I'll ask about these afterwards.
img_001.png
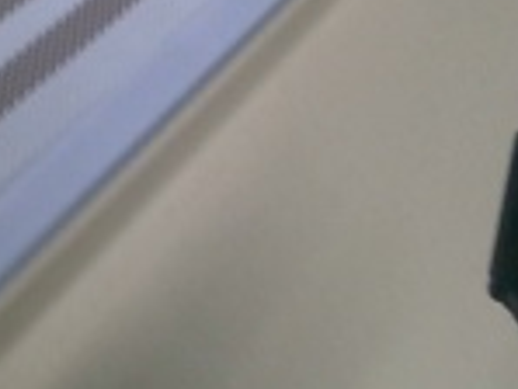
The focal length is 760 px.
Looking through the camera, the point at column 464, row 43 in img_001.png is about 232 mm away.
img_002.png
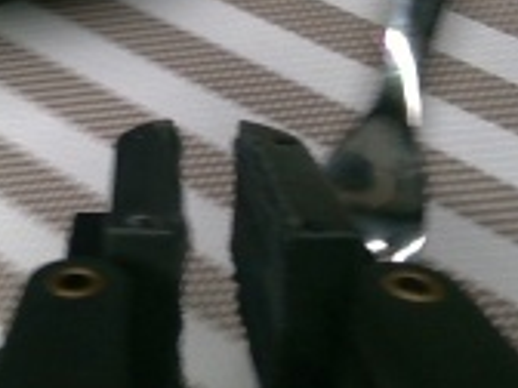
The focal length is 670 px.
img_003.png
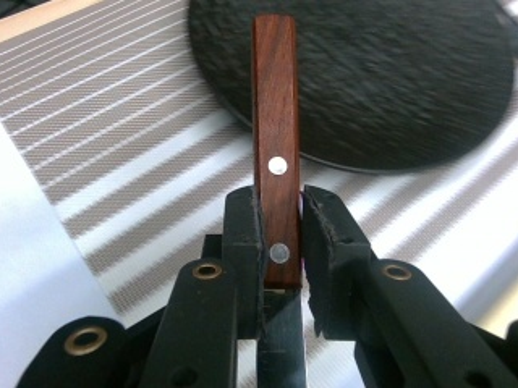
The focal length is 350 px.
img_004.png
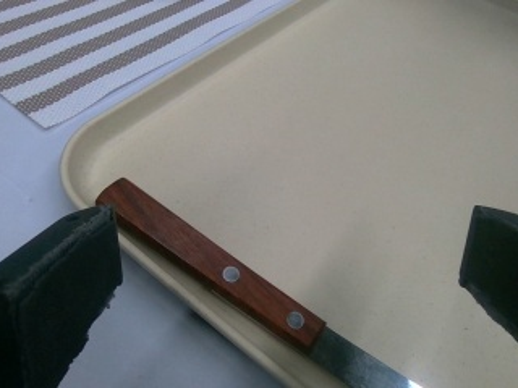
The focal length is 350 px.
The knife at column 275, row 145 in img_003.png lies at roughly 99 mm from the camera.
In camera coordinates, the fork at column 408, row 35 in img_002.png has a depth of 159 mm.
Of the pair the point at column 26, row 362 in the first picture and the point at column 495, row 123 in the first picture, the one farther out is the point at column 495, row 123 in the first picture.
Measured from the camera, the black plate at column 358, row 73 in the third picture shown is 223 mm away.
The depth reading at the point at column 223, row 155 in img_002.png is 150 mm.
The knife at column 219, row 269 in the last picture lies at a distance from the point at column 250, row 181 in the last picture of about 52 mm.
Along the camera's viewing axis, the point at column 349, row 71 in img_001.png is 215 mm out.
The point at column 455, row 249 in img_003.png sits 192 mm from the camera.
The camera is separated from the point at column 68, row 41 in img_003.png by 223 mm.
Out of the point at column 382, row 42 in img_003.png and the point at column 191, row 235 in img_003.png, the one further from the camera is the point at column 382, row 42 in img_003.png.
